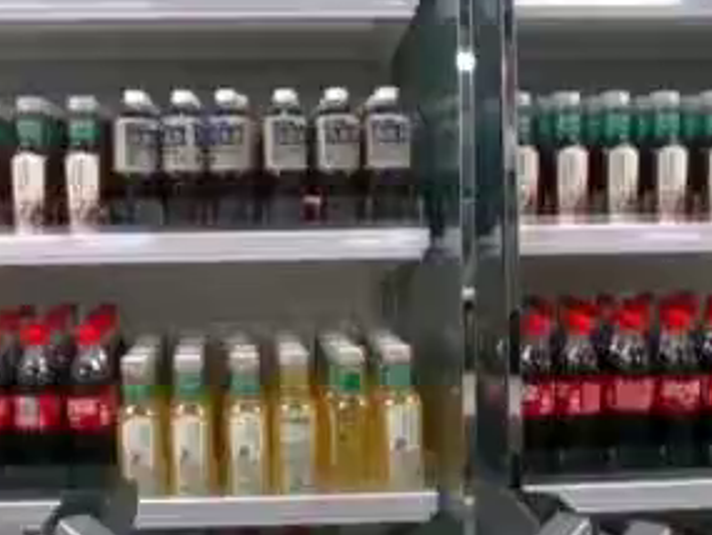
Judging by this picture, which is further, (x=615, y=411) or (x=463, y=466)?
(x=615, y=411)

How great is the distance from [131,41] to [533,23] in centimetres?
62.4

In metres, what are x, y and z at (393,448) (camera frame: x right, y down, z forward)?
(0.049, 0.249, 1.139)

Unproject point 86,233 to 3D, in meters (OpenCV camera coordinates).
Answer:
(-0.367, -0.046, 1.091)

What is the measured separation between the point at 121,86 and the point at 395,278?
580 mm

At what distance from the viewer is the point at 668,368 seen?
1218mm

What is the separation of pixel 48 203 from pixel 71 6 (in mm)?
287

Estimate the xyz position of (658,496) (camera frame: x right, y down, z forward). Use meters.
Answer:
(0.407, 0.312, 1.161)

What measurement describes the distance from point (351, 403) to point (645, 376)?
0.419 m

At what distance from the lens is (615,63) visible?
59.53 inches

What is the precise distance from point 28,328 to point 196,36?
1.702 ft

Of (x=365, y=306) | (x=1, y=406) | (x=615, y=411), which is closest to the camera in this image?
(x=1, y=406)

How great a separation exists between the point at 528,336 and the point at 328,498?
1.187 ft

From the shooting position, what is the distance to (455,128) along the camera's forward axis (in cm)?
107.6

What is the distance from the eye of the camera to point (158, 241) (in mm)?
1094

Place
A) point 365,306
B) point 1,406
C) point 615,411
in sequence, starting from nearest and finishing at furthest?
point 1,406 < point 615,411 < point 365,306

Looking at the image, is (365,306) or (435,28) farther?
(365,306)

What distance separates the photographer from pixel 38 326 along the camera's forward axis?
1.086 meters

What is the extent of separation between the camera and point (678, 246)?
1.222m

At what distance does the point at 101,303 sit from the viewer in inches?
53.40

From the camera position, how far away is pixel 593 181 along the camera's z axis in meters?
1.255

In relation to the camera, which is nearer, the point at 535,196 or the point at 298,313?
the point at 535,196

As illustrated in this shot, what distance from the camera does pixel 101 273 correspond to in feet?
4.460
